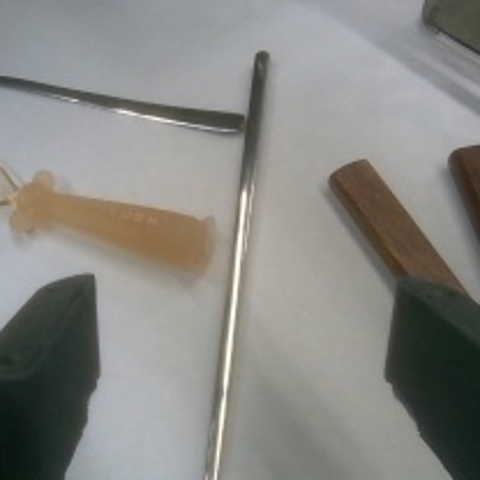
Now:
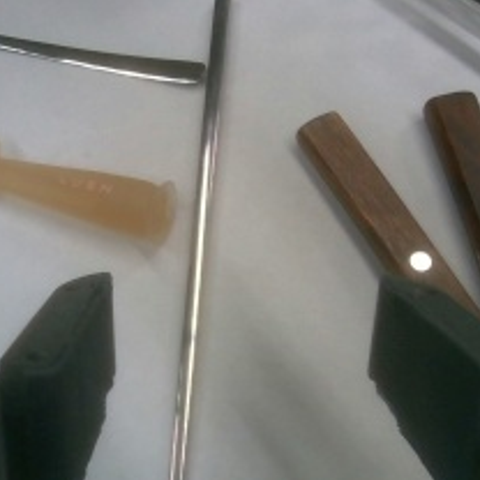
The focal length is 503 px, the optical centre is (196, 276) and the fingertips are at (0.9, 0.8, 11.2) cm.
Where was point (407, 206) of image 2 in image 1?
[433, 246]
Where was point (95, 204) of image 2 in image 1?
[140, 235]
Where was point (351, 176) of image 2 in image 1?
[381, 217]
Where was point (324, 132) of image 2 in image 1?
[355, 178]
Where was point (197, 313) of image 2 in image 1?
[233, 339]
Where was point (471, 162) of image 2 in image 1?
out of view
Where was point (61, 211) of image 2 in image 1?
[108, 241]
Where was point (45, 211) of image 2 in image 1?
[92, 241]
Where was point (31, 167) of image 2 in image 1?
[82, 200]
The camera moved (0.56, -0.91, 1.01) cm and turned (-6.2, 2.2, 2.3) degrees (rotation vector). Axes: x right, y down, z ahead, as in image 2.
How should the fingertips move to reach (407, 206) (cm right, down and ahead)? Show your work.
Match in image 1: (433, 246)
Lens distortion: small
Without the rotation = (433, 246) rotated by (6.2, -2.2, -2.3) degrees = (410, 183)
Shift in y = 183 − 206 = -23 px
Pixels from centre = 183 − 276 = -93 px
Depth = (focal length × move down − pixels from centre × move ahead) ÷ shift = (503 × (-0.91) − (-93) × 1.01) ÷ (-23) = (-457.73 − (-93.93)) ÷ (-23) = -363.8 ÷ (-23) = 15.8 cm
Right of the camera = (x − centre x) × depth ÷ focal length = (407 − 196) × 15.8 ÷ 503 = 6.6 cm
Down from the camera = (y − centre y) × depth ÷ focal length = (206 − 276) × 15.8 ÷ 503 = -2.2 cm
From the fingertips = (right, down, depth) − fingertips = (6.6, -2.2, 15.8) − (0.9, 0.8, 11.2) = (5.7, -3.0, 4.6) cm
Would the fingertips close on that exact spot? no
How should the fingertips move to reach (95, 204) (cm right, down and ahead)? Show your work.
Match in image 1: (140, 235)
Lens distortion: small
Without the rotation = (140, 235) rotated by (6.2, -2.2, -2.3) degrees = (117, 182)
Shift in x = 117 − 95 = 22 px
Pixels from centre = 117 − 196 = -79 px
Depth = (focal length × move right − pixels from centre × move ahead) ÷ shift = (503 × 0.56 − (-79) × 1.01) ÷ 22 = (281.68 − (-79.79)) ÷ 22 = 361.47 ÷ 22 = 16.4 cm
Right of the camera = (x − centre x) × depth ÷ focal length = (95 − 196) × 16.4 ÷ 503 = -3.3 cm
Down from the camera = (y − centre y) × depth ÷ focal length = (204 − 276) × 16.4 ÷ 503 = -2.3 cm
From the fingertips = (right, down, depth) − fingertips = (-3.3, -2.3, 16.4) − (0.9, 0.8, 11.2) = (-4.2, -3.1, 5.2) cm
Would the fingertips close on that exact spot? no
